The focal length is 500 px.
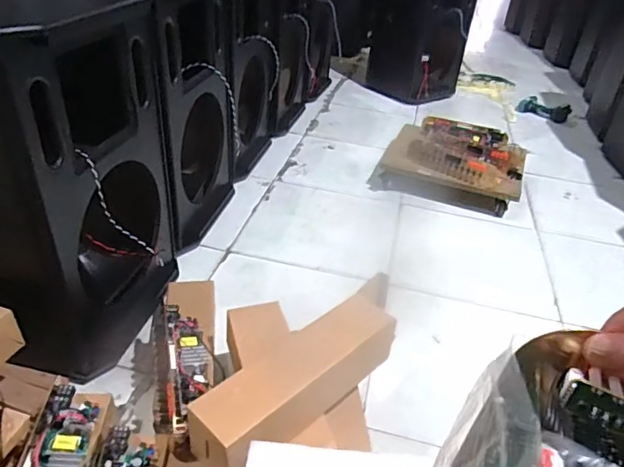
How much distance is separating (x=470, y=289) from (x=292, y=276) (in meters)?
0.41

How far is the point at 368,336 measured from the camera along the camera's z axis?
0.70 metres

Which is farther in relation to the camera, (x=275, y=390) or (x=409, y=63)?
(x=409, y=63)

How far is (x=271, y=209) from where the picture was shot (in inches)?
54.46

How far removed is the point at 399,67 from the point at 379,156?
640 millimetres

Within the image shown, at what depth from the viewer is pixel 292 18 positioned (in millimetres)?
1665

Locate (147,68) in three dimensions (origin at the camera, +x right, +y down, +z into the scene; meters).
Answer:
(-0.287, -0.288, 0.870)

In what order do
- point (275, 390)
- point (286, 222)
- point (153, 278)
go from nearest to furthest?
point (275, 390), point (153, 278), point (286, 222)

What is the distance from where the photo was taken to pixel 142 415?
0.84 m

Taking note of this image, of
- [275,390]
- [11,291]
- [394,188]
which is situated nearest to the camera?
[275,390]

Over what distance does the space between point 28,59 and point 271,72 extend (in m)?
1.06

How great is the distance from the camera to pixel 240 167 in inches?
58.46

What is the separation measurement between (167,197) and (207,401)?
1.843ft

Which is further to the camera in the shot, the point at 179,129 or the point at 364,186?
the point at 364,186

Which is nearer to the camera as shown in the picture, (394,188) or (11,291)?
(11,291)

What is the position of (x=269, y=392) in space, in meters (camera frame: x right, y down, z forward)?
(-0.052, 0.195, 0.613)

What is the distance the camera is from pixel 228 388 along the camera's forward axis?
60.4cm

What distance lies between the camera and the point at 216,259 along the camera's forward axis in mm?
1202

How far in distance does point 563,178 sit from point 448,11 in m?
0.84

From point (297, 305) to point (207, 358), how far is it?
26.6 cm

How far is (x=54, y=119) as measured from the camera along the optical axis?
2.231 feet

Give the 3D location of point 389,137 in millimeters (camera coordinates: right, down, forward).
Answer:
(287, -356, 1852)

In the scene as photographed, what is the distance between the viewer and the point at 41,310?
0.77 meters
